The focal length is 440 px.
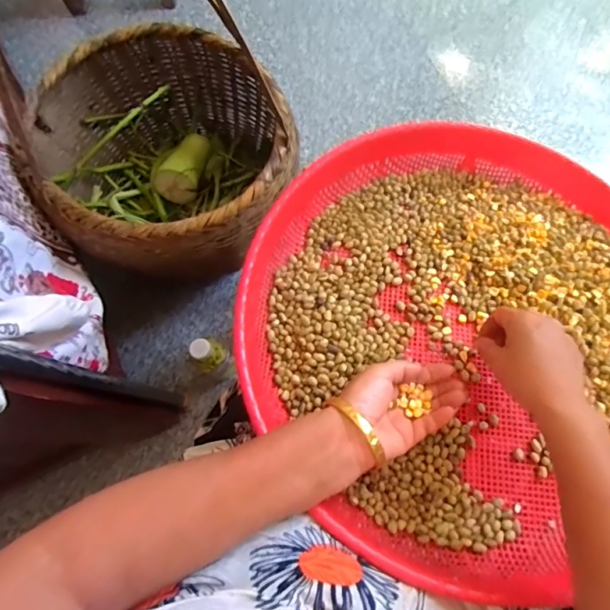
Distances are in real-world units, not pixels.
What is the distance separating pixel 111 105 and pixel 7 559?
2.523ft

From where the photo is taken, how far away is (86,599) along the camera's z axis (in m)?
0.275

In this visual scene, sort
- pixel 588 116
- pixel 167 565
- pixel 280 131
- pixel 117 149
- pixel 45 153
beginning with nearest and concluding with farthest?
1. pixel 167 565
2. pixel 280 131
3. pixel 45 153
4. pixel 117 149
5. pixel 588 116

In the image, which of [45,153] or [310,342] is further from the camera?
[45,153]

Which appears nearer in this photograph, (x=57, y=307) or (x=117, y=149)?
(x=57, y=307)

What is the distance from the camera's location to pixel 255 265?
0.422 m

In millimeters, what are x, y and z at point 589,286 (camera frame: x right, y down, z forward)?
(312, -20, 463)

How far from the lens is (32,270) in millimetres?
560

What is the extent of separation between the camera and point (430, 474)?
401 millimetres

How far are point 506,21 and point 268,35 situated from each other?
59.6 cm

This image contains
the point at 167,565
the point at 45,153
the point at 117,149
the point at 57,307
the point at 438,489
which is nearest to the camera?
the point at 167,565

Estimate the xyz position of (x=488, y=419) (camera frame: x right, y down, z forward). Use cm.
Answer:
(18.0, 11.2, 42.4)

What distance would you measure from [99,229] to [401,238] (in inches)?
15.60

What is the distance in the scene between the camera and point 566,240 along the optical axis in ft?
1.591

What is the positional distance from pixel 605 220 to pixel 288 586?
1.683 ft

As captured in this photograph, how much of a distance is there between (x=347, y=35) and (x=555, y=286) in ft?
2.975

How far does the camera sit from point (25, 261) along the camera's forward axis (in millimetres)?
542

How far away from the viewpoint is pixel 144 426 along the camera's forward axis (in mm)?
779

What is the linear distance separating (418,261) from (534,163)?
0.635 feet

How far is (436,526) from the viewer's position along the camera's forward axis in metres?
0.384

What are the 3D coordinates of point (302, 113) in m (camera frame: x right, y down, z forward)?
(-0.003, -0.440, 0.997)

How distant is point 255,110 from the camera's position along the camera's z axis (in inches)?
32.35

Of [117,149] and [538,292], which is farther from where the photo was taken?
[117,149]
